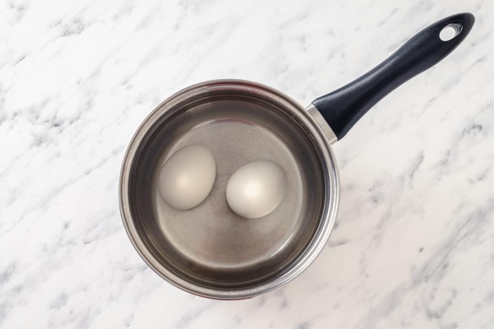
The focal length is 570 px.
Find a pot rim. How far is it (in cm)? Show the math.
Pixel: (327, 177)
Opposite edges: (120, 201), (338, 178)
Span in the image = √((338 - 120)² + (201 - 178)²) = 219 px
Real span ≈ 16.4 cm
Distance from the camera = focal length · real span / span in the image = 570 · 16.4 / 219 = 42.7 cm
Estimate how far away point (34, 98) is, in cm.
51.0
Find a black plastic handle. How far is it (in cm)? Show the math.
Pixel: (391, 73)
Opposite edges: (325, 119), (472, 16)
Span in the image = √((472 - 325)² + (119 - 16)²) = 179 px
Real span ≈ 13.4 cm
Distance from the camera = focal length · real span / span in the image = 570 · 13.4 / 179 = 42.7 cm
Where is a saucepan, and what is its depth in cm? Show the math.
Pixel: (240, 141)
Opposite edges: (144, 257), (467, 13)
Span in the image = √((467 - 144)² + (257 - 13)²) = 405 px
Real span ≈ 33.4 cm
Distance from the camera = focal length · real span / span in the image = 570 · 33.4 / 405 = 47.0 cm
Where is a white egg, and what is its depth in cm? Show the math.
Pixel: (187, 177)
Opposite edges: (170, 205), (205, 147)
Span in the image = √((205 - 170)² + (205 - 147)²) = 68 px
Real span ≈ 5.5 cm
Distance from the camera = focal length · real span / span in the image = 570 · 5.5 / 68 = 46.1 cm
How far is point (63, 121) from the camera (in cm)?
50.6
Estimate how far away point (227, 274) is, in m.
0.481
